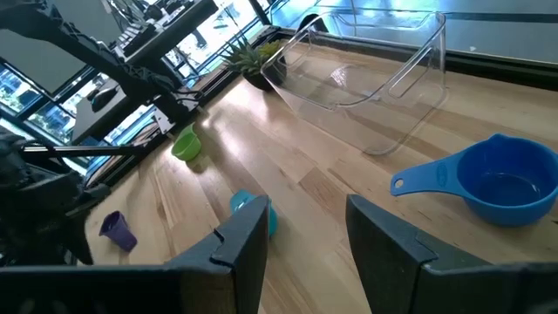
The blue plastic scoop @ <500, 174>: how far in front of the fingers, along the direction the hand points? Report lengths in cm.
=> 16.3 centimeters.
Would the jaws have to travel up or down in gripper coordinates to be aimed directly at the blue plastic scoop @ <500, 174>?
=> Down.
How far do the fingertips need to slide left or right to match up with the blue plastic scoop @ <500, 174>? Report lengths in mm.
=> 207 millimeters to the right.
